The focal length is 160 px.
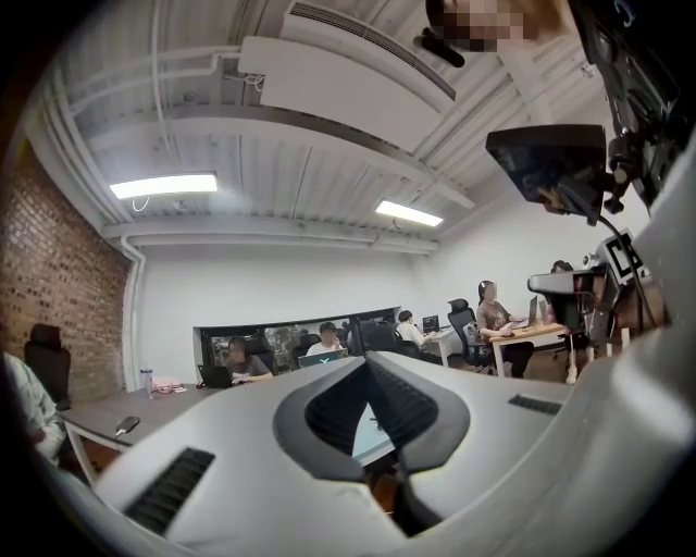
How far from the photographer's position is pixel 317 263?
2.59 meters

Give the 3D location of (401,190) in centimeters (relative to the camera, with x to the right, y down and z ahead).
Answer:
(73.6, -120.6, 214.1)

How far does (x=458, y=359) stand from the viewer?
8.199 feet

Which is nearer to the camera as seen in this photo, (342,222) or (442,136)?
(442,136)

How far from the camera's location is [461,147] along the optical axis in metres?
1.43

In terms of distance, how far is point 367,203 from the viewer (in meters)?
2.34

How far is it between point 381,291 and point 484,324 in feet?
6.03

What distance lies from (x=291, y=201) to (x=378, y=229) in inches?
66.42

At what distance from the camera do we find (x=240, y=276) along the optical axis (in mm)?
2021

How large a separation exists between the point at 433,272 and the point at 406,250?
0.79 metres

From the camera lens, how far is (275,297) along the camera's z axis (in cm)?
216.3

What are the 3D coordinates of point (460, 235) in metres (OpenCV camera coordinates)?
(2.032, -0.732, 2.656)

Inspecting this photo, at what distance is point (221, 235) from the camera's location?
1.65m

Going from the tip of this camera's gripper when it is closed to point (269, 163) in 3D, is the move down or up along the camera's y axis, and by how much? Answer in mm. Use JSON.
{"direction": "up", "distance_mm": 1222}

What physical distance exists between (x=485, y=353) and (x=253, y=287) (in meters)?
2.83

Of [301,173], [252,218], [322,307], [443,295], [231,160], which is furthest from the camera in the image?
[443,295]

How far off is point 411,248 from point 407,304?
3.662 feet

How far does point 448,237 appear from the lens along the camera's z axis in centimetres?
286.2

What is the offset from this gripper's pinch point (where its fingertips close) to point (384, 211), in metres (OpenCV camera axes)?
(0.370, -0.758, 1.620)

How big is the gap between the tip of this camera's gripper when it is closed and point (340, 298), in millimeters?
2522

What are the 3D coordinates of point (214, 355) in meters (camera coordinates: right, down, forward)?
(-1.850, 1.096, 1.736)

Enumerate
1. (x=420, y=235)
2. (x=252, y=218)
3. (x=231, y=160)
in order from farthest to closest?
(x=420, y=235) → (x=252, y=218) → (x=231, y=160)

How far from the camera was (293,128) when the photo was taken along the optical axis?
0.93 m

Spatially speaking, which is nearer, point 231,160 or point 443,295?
point 231,160

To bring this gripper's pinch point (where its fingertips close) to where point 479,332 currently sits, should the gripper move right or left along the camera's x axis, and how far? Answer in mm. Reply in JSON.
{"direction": "right", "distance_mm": 1290}

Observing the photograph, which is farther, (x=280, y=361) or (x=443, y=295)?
(x=443, y=295)

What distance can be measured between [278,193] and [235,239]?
0.79 metres
